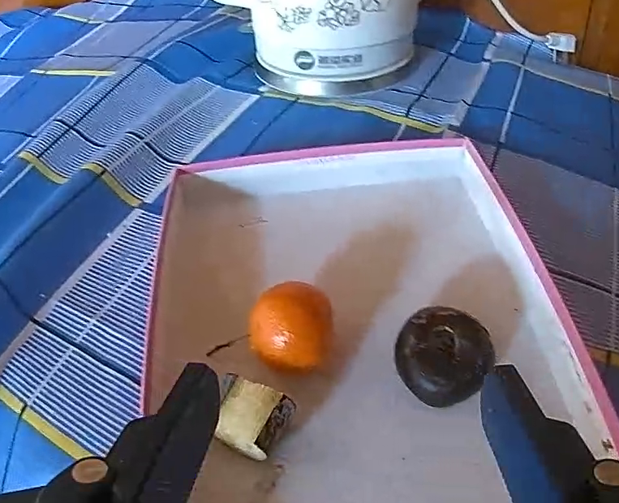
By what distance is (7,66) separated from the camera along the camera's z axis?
21.65 inches

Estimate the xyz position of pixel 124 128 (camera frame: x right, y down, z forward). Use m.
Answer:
(-0.152, -0.099, 0.379)

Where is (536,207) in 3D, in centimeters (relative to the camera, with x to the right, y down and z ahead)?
(14.8, -2.9, 30.2)

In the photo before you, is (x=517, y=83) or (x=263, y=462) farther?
(x=517, y=83)

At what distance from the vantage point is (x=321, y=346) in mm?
208

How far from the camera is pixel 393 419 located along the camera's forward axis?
0.21 meters

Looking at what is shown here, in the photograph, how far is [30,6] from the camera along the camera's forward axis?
30.61 inches

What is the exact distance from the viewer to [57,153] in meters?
0.36

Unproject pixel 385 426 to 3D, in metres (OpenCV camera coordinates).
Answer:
(0.032, 0.077, 0.207)

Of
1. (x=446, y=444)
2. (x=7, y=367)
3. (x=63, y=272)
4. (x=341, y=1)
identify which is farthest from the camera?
(x=341, y=1)

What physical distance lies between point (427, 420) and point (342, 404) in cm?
3.9

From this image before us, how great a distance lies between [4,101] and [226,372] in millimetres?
455

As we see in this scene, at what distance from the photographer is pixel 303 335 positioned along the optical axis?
0.20m

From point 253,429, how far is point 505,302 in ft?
0.48

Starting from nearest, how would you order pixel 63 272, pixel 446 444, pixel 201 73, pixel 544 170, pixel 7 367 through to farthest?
pixel 446 444 < pixel 7 367 < pixel 63 272 < pixel 544 170 < pixel 201 73

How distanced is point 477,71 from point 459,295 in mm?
280

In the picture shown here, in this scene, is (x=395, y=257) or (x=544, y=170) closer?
(x=395, y=257)

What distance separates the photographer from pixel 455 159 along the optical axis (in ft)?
0.99

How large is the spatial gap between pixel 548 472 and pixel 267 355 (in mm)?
148

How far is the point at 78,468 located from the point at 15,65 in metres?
0.65

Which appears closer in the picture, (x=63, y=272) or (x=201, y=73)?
(x=63, y=272)

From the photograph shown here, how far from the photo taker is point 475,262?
0.27m

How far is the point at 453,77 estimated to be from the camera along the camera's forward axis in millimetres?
428
